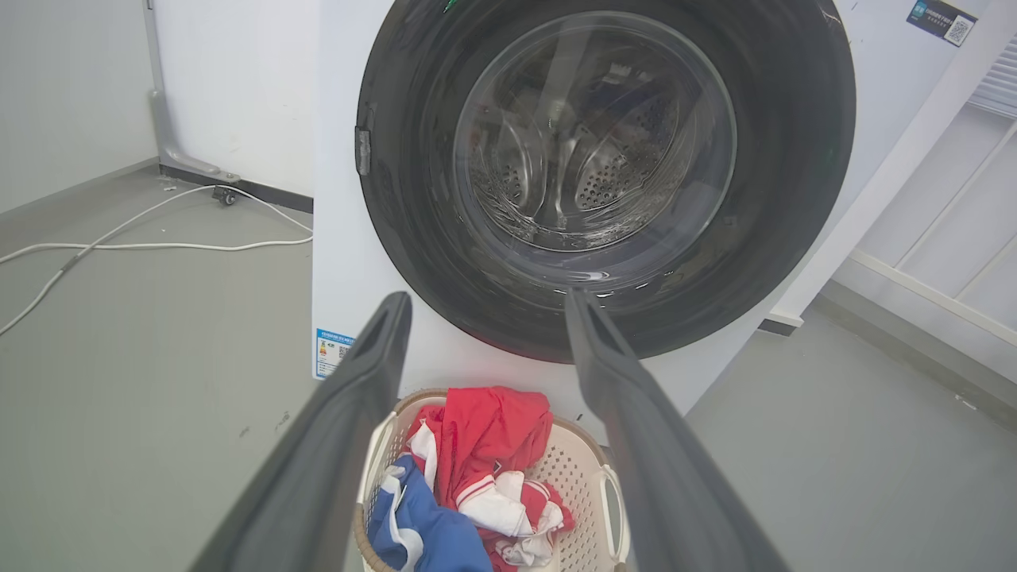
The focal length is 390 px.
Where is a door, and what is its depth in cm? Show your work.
Location: (794, 159)
Opposite edges: (359, 181), (841, 181)
Size in the image = 841 - 359 = 482 px
Actual size ≈ 48.7 cm
Depth = focal length * actual size / size in the image = 390 * 48.7 / 482 = 39.4 cm
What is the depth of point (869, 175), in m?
0.405
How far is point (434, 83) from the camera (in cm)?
38.1
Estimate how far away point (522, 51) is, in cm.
38.8
